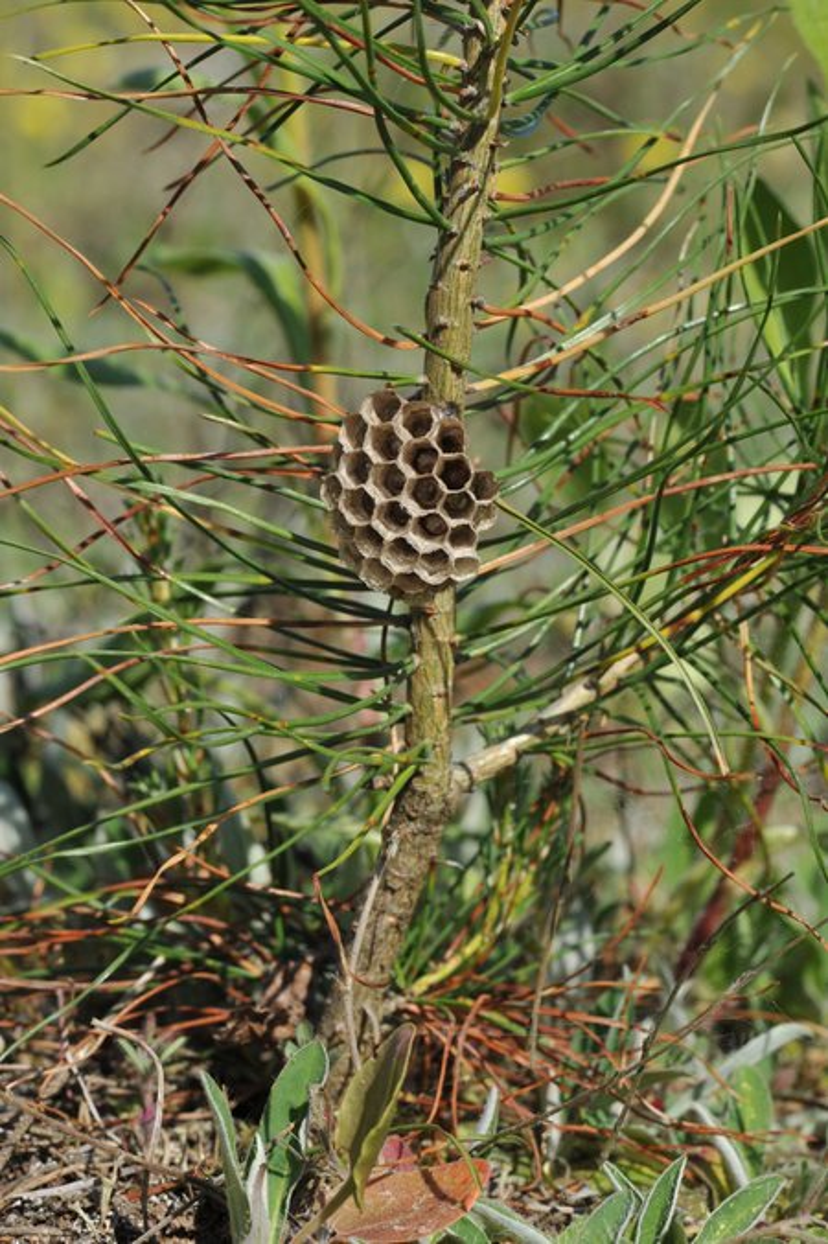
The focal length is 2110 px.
What does the broad green leaf at (781,282) measure across in mm? Number only.
13

